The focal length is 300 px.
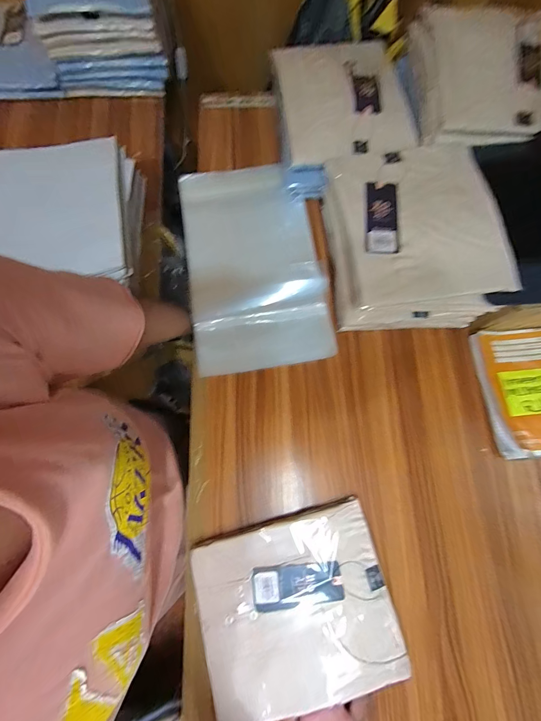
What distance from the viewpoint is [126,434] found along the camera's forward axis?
9.64 inches

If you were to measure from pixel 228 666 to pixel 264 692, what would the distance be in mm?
54

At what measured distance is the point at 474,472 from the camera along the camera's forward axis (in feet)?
1.512

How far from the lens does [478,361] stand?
491 mm

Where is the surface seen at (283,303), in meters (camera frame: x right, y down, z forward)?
(0.023, -0.099, 0.509)

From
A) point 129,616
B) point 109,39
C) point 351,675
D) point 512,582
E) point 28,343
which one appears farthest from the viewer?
point 109,39

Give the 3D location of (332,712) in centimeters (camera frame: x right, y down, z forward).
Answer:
(8.0, 45.3, 38.0)

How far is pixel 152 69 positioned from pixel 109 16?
0.093 meters

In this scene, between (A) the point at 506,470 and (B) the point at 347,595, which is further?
(A) the point at 506,470

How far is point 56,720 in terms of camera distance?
166 millimetres

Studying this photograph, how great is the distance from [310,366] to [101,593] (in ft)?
1.225

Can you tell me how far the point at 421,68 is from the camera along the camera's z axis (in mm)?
479

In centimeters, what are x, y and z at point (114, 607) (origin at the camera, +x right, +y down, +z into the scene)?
(-11.0, 17.3, 20.7)

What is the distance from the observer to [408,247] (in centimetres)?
39.7

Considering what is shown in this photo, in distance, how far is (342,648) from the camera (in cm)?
37.9

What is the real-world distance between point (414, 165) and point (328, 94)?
20.5 centimetres

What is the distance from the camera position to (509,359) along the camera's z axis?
1.606ft

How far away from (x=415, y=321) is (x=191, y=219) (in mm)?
451

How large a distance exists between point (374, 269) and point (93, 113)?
76.0 centimetres

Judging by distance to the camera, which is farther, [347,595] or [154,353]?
[154,353]

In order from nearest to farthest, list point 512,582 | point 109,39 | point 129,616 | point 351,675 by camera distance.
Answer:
point 129,616 → point 351,675 → point 512,582 → point 109,39

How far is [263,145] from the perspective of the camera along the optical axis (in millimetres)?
648

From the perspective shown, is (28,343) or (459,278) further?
(459,278)
